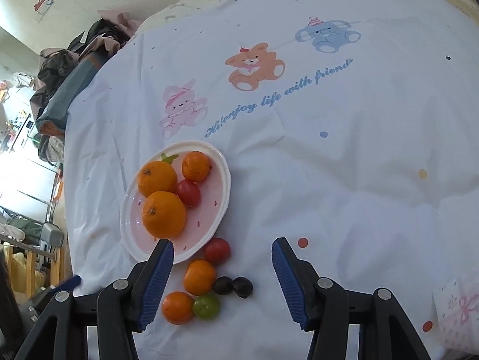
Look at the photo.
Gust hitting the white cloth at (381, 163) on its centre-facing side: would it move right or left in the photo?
right
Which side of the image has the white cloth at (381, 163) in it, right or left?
right
